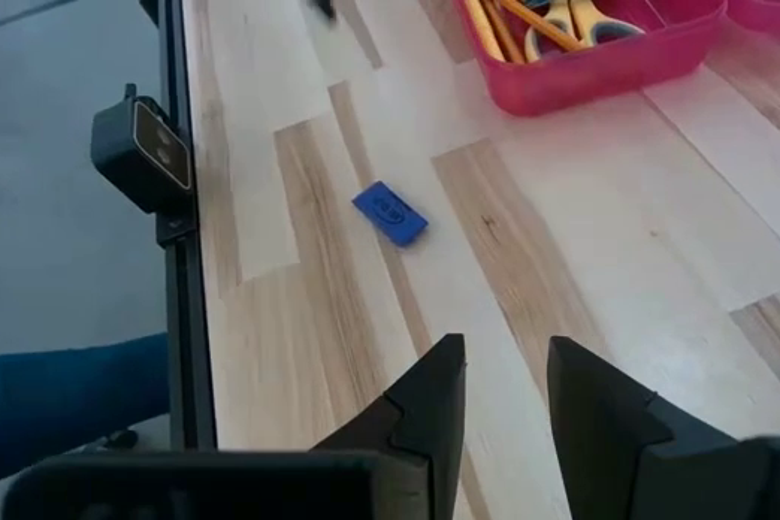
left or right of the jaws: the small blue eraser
Left.
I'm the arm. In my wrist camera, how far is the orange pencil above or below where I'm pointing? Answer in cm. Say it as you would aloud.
Nine centimetres up.
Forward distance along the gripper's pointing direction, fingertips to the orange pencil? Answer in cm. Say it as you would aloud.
Twenty-five centimetres.
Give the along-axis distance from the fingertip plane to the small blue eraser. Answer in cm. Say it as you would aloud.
Sixteen centimetres.
